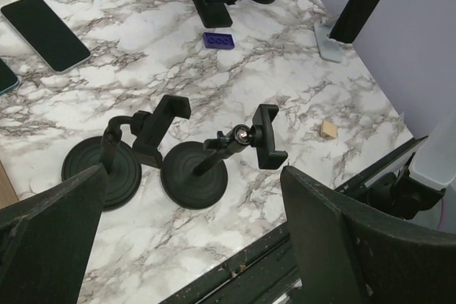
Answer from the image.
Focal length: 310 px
Question: Hooking the phone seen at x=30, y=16 and towing it rightward across the picture would take it which way, away from the centre or toward the centre?
a) toward the centre
b) away from the centre
Answer: a) toward the centre

Question: To line the phone up vertically with the purple brick seen at x=214, y=40 in the picture, must the phone slide to the left?
a) yes
b) no
Answer: b) no

